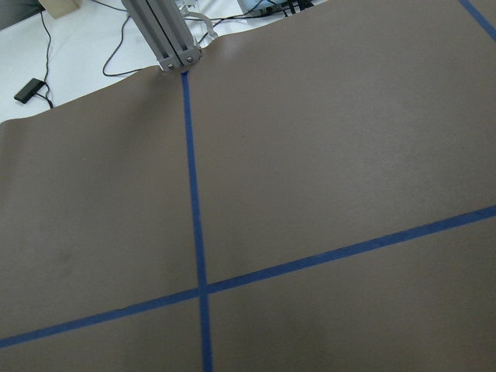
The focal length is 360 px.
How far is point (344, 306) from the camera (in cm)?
32.7
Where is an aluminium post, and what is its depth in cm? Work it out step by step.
Pixel: (167, 35)
Edge pixels: (145, 39), (182, 17)
Apparent size = √((182 − 145)² + (39 − 17)²) = 43 px
Actual size ≈ 6.7 cm
Distance = focal length × actual size ÷ apparent size = 360 × 6.7 ÷ 43 = 56.1 cm
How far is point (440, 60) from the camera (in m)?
0.44
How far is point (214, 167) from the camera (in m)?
0.47
